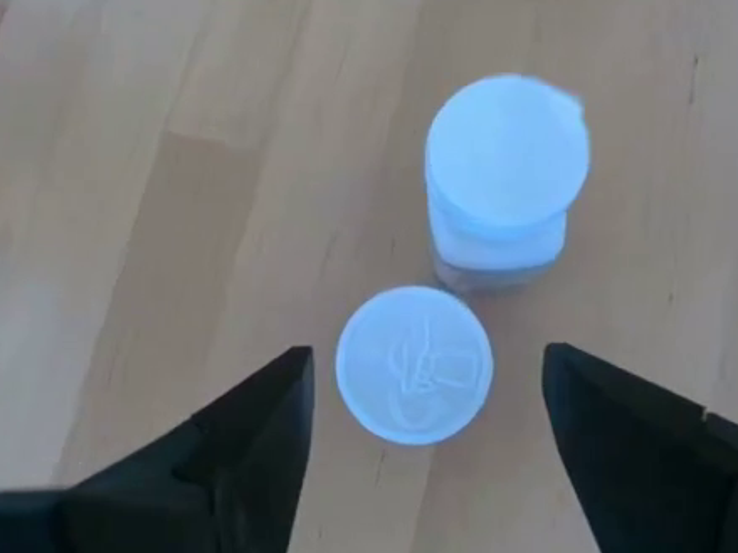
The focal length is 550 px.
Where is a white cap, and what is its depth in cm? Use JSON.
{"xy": [414, 363], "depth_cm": 12.9}
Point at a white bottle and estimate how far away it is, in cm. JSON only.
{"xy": [508, 135], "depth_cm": 12.9}
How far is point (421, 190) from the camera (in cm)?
21.3
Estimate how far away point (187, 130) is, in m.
0.227
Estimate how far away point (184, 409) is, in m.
0.206
